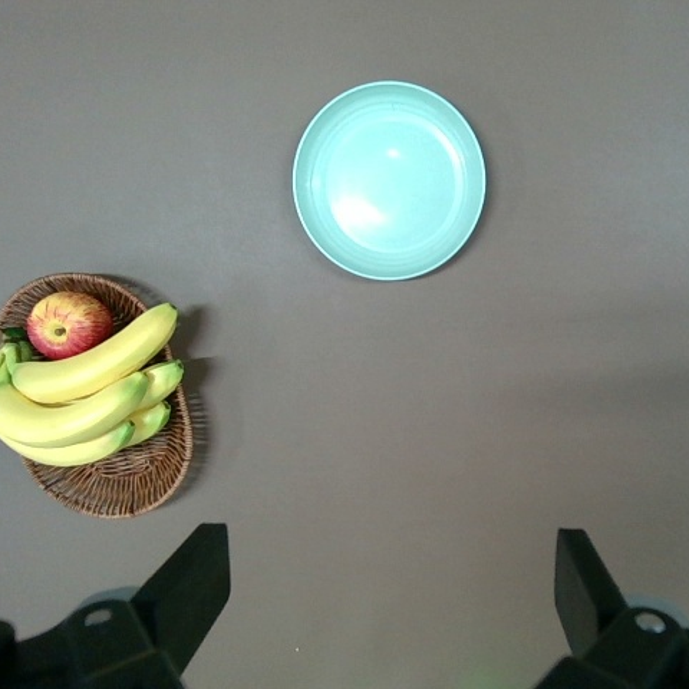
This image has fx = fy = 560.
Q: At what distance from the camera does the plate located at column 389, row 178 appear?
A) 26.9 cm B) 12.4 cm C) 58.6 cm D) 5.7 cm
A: C)
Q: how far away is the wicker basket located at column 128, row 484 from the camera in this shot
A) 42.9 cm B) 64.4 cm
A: B)
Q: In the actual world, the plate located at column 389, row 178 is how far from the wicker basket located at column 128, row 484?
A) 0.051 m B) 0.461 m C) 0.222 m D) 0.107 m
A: B)
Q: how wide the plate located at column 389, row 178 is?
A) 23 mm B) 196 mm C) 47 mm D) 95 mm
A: B)
